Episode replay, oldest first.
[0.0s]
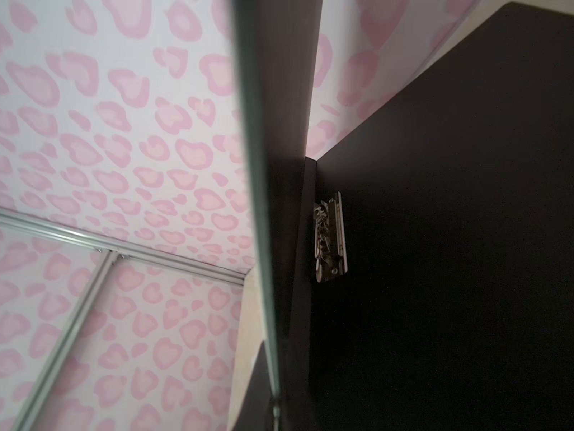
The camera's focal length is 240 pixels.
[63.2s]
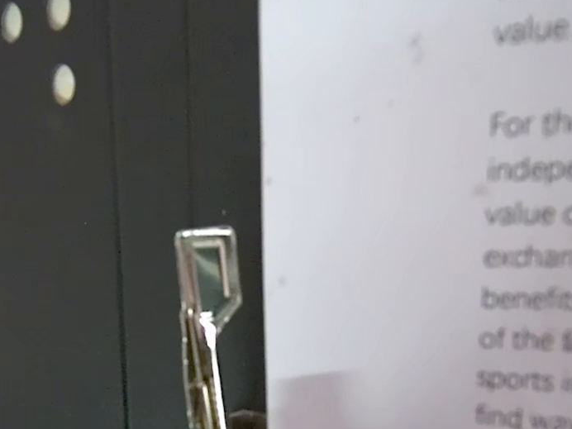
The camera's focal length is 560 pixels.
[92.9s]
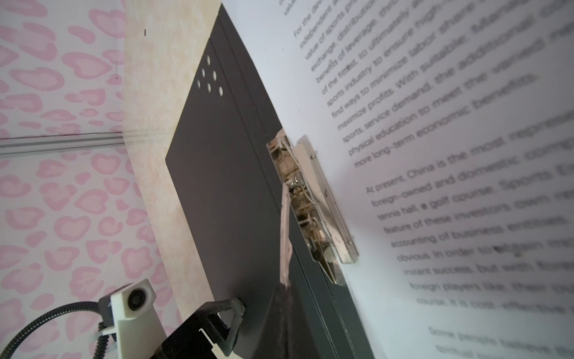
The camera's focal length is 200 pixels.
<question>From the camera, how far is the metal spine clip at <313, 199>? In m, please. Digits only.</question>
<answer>0.122</answer>
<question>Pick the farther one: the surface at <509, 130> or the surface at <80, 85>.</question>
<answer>surface at <80, 85></answer>
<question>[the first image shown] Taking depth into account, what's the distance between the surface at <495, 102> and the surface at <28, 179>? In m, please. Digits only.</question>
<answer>0.798</answer>
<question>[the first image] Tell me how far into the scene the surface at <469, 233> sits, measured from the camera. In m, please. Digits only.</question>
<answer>0.105</answer>
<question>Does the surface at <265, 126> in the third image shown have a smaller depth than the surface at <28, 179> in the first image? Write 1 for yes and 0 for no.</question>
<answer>1</answer>
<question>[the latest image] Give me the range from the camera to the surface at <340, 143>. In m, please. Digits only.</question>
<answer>0.104</answer>
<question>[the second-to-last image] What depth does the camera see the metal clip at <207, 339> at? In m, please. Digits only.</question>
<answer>0.094</answer>
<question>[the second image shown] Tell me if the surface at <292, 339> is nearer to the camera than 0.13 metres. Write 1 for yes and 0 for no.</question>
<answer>1</answer>
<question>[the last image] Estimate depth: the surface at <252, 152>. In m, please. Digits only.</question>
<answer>0.162</answer>
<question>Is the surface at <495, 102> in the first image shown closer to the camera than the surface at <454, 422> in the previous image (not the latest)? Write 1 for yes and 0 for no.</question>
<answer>0</answer>
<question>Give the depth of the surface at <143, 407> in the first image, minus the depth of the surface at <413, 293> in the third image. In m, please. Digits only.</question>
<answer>0.457</answer>
